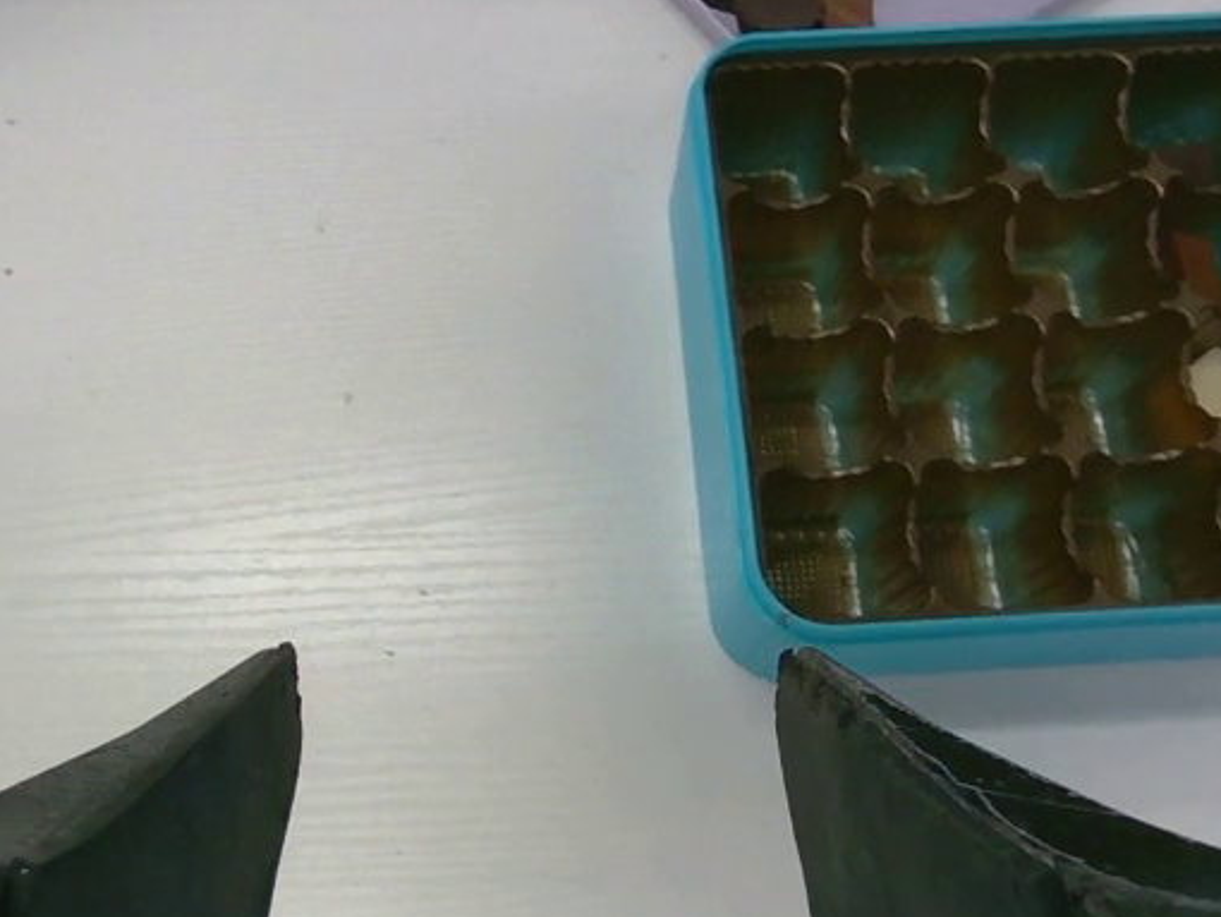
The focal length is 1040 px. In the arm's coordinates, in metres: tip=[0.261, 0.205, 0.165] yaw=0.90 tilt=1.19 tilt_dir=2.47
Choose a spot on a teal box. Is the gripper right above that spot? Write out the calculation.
Teal box: at (1061, 439)
Going straight down, the gripper lands at: (531, 771)
Error right in the picture: about 0.141 m
Error up in the picture: about 0.083 m
Picture right, in the arm's axes = (cos(yaw), sin(yaw)) = (cos(0.90), sin(0.90)) = (0.622, 0.783)
Picture up, in the arm's axes = (-sin(yaw), cos(yaw)) = (-0.783, 0.622)
Move = error right * picture right + error up * picture up = 0.141 * (0.622, 0.783) + 0.083 * (-0.783, 0.622) = (0.023, 0.162) m
Target = tip + move = (0.261, 0.205) + (0.023, 0.162) = (0.284, 0.367) m
Distance to move = sqrt(0.023^2 + 0.162^2) = 0.164 m
Lined up (within 0.02 m)? 0.164 >= 0.02, so no
